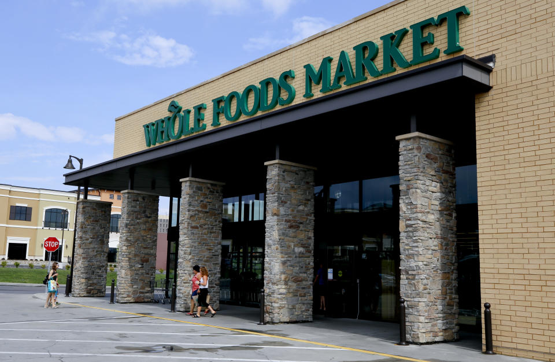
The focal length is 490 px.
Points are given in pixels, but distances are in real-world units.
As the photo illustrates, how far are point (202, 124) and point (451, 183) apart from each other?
977 cm

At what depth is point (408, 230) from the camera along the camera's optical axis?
1119cm

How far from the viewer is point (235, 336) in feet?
40.7

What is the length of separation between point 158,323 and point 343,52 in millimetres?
9715

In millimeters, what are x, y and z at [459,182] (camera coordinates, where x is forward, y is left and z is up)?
(15273, -5721, -45)

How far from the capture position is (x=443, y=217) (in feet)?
38.3

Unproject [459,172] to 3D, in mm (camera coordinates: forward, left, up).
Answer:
(15305, -5733, 282)

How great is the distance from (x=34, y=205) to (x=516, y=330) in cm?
7234

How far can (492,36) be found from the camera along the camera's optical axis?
10797 mm

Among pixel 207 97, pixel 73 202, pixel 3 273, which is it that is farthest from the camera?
pixel 73 202

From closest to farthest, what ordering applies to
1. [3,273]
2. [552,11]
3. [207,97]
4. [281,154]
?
[552,11] → [281,154] → [207,97] → [3,273]

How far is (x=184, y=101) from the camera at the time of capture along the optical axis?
64.6ft

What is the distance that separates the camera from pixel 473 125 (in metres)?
12.9

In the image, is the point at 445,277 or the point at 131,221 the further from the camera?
the point at 131,221

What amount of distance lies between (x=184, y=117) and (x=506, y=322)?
530 inches

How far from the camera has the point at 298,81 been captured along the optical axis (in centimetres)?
1509

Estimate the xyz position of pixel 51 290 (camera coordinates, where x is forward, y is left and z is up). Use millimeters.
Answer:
(18812, 8744, -4233)

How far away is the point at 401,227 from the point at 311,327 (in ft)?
15.1

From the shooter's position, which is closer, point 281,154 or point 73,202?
point 281,154

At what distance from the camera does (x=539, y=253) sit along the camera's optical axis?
32.0 ft

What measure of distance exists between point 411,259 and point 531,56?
16.5ft

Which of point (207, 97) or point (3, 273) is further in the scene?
point (3, 273)

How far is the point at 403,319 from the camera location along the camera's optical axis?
11008 millimetres
